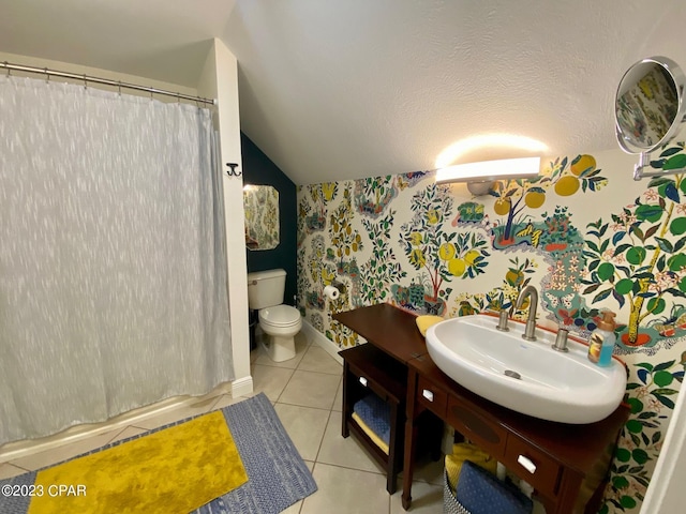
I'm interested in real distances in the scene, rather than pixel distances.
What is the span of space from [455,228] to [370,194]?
0.68m

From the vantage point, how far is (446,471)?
1.12 m

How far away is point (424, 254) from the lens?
5.05 ft

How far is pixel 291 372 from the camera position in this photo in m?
2.20

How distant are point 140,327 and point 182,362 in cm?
34

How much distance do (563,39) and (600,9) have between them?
85 mm

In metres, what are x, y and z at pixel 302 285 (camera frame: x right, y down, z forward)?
(-0.42, 0.30, 2.84)

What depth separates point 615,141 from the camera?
2.85 feet

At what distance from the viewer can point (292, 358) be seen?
2383mm

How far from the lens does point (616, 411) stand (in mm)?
880

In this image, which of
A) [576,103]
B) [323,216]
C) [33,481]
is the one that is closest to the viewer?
[576,103]

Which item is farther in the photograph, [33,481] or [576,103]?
[33,481]

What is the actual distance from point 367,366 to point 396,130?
3.92ft

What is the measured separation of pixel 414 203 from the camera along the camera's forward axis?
1.58m

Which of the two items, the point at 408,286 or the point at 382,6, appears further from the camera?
the point at 408,286

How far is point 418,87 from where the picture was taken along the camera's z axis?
107cm

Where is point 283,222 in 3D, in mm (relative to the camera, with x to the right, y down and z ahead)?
(-606, -355, 2750)

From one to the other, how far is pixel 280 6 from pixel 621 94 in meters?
1.25

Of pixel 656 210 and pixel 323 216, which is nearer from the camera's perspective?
pixel 656 210

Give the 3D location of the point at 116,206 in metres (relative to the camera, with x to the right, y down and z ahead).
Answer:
(-1.20, -0.27, 1.43)

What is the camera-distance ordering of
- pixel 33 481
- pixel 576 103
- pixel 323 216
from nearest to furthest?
pixel 576 103, pixel 33 481, pixel 323 216

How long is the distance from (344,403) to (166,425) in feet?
3.66

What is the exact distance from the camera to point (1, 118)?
1.19 metres
